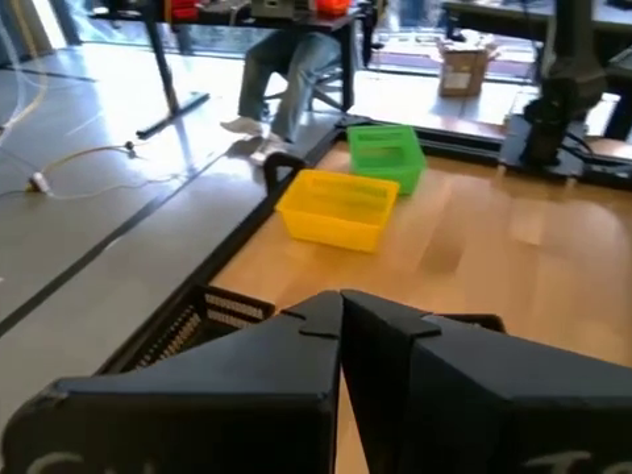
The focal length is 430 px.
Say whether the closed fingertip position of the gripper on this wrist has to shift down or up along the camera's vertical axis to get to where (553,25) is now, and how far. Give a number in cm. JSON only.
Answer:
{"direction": "up", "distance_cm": 33.7}

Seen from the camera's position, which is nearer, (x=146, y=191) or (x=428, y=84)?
(x=146, y=191)

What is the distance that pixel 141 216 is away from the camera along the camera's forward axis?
234.7 cm

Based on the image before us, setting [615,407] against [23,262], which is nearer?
[615,407]

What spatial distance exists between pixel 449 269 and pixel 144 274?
1.693 m

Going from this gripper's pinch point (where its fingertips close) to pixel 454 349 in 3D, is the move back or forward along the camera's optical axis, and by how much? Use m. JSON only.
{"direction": "back", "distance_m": 0.050}

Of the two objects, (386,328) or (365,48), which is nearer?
(386,328)

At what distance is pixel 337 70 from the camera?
2.966 m

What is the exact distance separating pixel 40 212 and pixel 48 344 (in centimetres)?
110.4

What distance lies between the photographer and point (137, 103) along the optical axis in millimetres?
3733

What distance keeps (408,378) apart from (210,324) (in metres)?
0.483

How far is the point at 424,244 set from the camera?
623 millimetres

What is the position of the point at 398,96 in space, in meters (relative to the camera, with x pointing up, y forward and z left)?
(1.053, 3.233, -0.615)

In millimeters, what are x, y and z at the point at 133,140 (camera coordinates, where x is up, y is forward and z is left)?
(725, 3139, 1368)

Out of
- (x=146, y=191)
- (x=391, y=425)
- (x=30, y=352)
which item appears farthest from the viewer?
(x=146, y=191)

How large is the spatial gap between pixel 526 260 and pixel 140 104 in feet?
12.494

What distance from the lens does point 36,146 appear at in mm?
3107

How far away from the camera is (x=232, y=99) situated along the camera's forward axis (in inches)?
147.14

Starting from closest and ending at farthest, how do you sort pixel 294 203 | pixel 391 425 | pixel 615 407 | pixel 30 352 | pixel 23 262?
pixel 615 407
pixel 391 425
pixel 294 203
pixel 30 352
pixel 23 262

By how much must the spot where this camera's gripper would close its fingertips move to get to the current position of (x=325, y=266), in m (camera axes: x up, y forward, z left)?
(-0.021, 0.486, -0.007)

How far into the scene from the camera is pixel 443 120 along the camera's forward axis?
3.002 feet

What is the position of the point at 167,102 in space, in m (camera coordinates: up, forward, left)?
(1.103, 3.440, 1.214)

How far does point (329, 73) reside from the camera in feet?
9.732

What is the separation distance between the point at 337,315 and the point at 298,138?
2.995 m

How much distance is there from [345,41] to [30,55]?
394.0 centimetres

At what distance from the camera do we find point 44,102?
151.16 inches

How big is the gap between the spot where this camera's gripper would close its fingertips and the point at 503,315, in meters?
0.467
